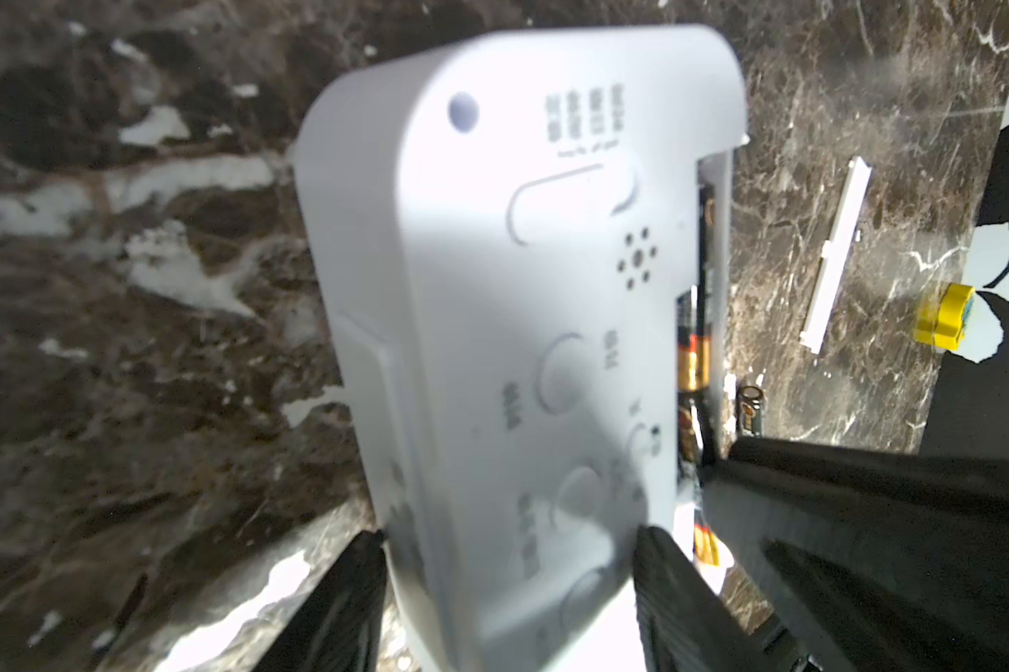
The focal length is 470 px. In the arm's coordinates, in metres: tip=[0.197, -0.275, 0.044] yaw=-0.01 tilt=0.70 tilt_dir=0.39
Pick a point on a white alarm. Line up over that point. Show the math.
White alarm: pixel (495, 280)
Going straight down, the gripper lands at: (501, 548)
Error right in the picture ≈ -0.014 m
Error up in the picture ≈ 0.057 m
Picture right, in the arm's axes = (cos(yaw), sin(yaw)) = (cos(-0.01), sin(-0.01)) = (1.000, -0.010)
Picture up, in the arm's axes = (-sin(yaw), cos(yaw)) = (0.010, 1.000)
Move = error right × picture right + error up × picture up = -0.014 × (1.000, -0.010) + 0.057 × (0.010, 1.000) = (-0.013, 0.057) m
Target = tip + move = (0.197, -0.275) + (-0.013, 0.057) = (0.184, -0.218) m
Length of the move = √((-0.013)² + 0.057²) = 0.058 m
Lined up to begin with (within 0.02 m)? 0.058 ≥ 0.02, so no
